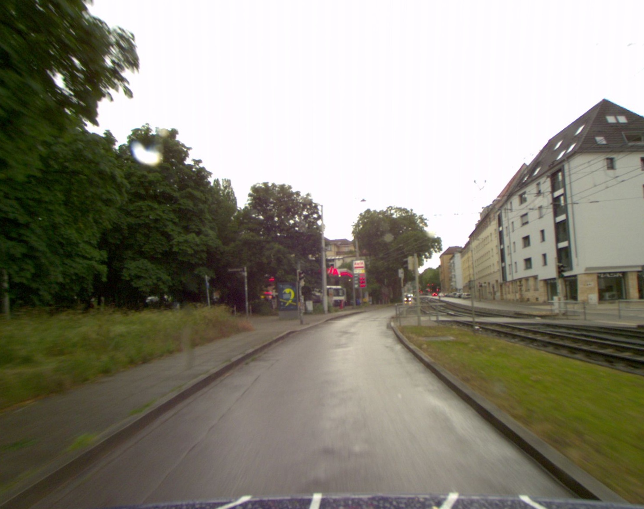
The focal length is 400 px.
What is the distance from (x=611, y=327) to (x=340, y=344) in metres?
13.1

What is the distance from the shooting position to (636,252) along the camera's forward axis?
143 feet

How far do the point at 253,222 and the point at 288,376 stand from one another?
32.9 meters

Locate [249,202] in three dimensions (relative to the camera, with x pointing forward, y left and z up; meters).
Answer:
(39.10, 6.98, 4.85)

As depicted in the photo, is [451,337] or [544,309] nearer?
[451,337]

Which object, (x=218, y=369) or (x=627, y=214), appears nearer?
(x=218, y=369)

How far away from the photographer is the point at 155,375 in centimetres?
796

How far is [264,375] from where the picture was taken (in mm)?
8385

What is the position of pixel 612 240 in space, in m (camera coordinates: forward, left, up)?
(43.59, -30.93, 1.42)

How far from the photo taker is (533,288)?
182ft

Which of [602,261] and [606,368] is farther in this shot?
[602,261]

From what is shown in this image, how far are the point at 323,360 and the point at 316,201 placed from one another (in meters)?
32.9

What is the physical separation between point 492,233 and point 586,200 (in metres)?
35.2

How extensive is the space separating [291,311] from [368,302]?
42770 millimetres

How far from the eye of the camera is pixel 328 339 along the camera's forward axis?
613 inches

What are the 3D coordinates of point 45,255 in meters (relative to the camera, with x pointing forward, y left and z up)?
(15.86, 10.95, -0.07)

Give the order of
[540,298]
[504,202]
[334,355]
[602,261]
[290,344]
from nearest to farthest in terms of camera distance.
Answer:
[334,355] < [290,344] < [602,261] < [540,298] < [504,202]

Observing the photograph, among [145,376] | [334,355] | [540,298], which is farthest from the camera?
[540,298]

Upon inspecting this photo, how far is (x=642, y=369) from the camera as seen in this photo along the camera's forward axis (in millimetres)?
9104

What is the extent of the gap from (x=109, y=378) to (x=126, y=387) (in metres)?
0.95

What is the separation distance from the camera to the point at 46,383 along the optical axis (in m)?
6.16

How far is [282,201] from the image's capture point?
42.6 m

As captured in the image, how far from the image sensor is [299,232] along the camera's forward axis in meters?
41.0
